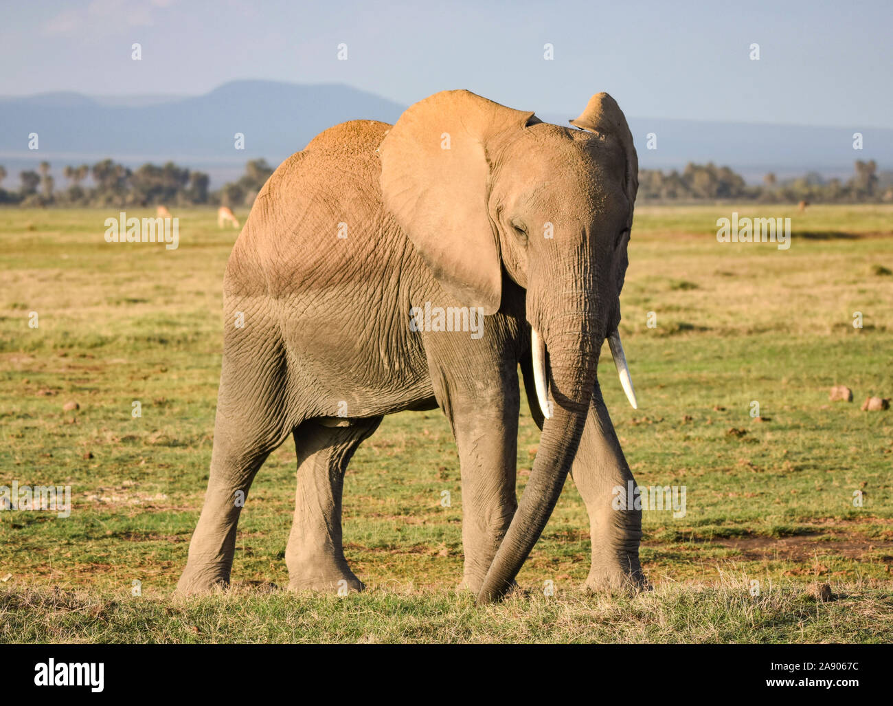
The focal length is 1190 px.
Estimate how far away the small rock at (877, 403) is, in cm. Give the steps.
Edge pixels: (861, 406), (889, 406)
Physical size ≈ 30.9 cm
Size in the image = 889 − 861 = 28 px
Depth = focal length × physical size / size in the image = 1190 × 30.9 / 28 = 1313.2 cm
